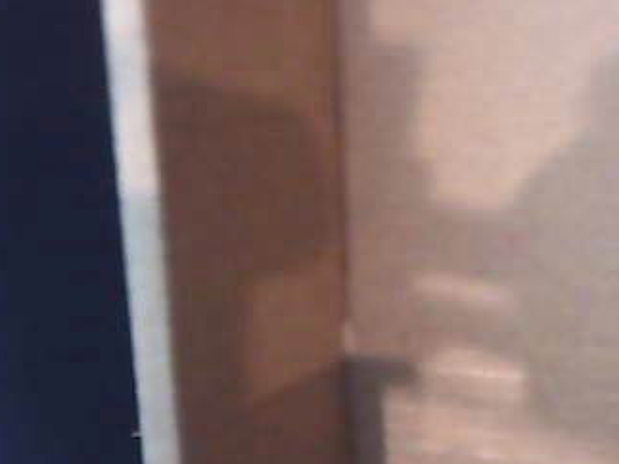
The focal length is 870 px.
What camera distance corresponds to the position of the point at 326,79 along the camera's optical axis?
15.0 cm

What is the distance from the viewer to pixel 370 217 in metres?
0.15

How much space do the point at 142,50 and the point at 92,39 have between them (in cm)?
7.8

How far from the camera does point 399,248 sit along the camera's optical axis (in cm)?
15.4

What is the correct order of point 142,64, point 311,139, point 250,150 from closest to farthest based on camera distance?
point 142,64 < point 250,150 < point 311,139

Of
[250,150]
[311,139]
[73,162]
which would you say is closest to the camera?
[250,150]

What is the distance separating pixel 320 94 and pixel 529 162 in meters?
0.04

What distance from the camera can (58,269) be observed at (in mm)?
186

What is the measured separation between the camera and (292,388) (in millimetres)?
137

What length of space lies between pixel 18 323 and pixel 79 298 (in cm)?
1.8

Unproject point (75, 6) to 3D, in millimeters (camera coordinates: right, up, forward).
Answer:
(-46, 44, 174)

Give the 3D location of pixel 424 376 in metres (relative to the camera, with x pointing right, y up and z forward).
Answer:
(0.021, -0.026, 0.157)

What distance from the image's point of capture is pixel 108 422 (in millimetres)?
188

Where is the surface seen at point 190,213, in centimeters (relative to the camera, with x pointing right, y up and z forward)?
(-1.5, 0.2, 11.0)

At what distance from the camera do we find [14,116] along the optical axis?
0.603ft

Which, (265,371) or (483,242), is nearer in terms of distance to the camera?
(265,371)

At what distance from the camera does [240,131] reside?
122 millimetres

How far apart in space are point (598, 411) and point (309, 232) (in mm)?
58

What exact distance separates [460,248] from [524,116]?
0.03 meters

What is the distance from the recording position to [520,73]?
0.464 feet

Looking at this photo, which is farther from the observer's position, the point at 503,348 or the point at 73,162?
the point at 73,162

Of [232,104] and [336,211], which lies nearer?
[232,104]
